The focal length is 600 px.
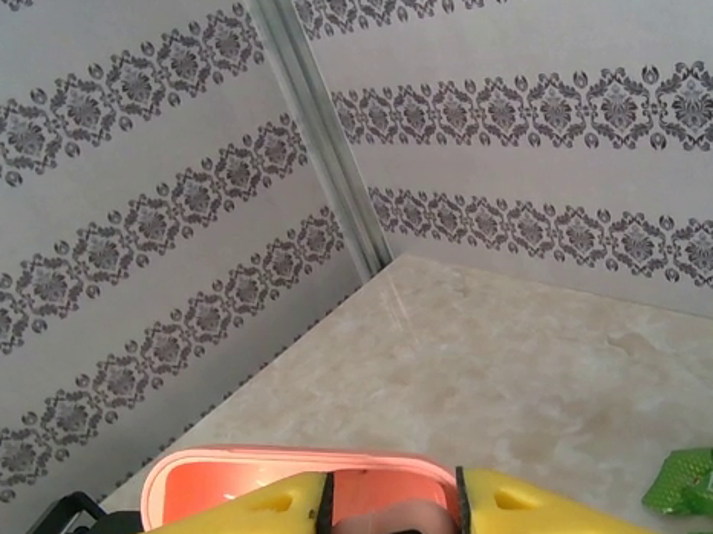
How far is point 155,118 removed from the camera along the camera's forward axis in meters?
0.66

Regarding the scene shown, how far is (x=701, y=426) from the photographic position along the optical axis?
1.448 feet

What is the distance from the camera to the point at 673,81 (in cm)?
43.9

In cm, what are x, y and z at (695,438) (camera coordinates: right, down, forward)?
(25.6, 12.9, 43.5)

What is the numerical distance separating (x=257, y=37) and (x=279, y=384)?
406mm

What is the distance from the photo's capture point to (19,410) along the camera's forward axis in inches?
24.46

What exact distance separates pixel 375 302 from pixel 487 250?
0.513 feet

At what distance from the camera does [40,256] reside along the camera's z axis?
0.61 m

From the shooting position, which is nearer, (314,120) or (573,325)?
(573,325)

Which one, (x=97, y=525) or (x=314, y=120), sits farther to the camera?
(x=314, y=120)

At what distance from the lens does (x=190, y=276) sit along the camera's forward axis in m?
0.71

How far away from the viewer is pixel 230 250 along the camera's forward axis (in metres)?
0.74

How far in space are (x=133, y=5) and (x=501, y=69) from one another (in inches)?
14.86

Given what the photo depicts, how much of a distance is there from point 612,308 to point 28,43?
0.61 meters

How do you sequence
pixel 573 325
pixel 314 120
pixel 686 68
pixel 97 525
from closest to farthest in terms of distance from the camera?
pixel 97 525, pixel 686 68, pixel 573 325, pixel 314 120

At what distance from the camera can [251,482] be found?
108 mm

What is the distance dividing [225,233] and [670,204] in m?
0.49

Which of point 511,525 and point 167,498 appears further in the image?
point 167,498

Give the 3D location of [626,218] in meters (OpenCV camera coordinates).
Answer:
(0.247, -0.045, 0.537)

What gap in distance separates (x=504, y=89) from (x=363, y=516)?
53.2 cm

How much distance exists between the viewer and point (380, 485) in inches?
4.36

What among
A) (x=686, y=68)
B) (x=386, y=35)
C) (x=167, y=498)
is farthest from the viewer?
(x=386, y=35)

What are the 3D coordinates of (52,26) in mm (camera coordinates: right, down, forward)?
(-286, -227, 585)
